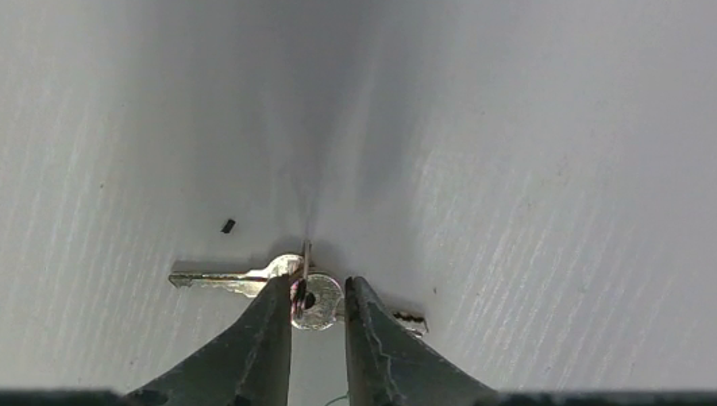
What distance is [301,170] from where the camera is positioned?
0.540 ft

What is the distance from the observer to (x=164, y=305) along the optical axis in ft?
0.564

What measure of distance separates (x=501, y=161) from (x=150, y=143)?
9.9 cm

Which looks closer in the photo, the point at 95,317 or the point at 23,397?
the point at 23,397

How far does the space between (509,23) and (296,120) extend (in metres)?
0.062

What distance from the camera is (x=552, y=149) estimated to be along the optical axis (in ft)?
0.554

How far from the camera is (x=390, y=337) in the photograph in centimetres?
10.1

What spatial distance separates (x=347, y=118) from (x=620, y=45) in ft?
0.249

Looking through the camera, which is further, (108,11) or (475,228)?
(475,228)

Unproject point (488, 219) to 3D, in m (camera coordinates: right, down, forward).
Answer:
(0.038, 0.005, 0.173)

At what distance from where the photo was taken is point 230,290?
0.173 metres

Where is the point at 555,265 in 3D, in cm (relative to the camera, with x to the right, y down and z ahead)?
(5.9, 1.9, 17.9)

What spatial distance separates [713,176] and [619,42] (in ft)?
0.164

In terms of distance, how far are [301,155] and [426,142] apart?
3.5 centimetres

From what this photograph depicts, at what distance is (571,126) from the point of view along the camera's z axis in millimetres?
168

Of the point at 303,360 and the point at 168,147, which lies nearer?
the point at 168,147

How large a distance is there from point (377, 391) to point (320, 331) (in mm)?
102

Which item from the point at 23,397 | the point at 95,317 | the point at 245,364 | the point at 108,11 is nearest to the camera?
the point at 23,397

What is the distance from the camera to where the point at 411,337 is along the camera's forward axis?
10.2cm

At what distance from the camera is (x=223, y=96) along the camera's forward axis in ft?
0.516

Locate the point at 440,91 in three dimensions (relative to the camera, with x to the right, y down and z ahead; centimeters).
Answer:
(2.2, -3.0, 16.2)

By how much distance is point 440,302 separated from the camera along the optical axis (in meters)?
0.179

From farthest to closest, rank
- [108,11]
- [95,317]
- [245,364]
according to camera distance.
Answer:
[95,317], [108,11], [245,364]
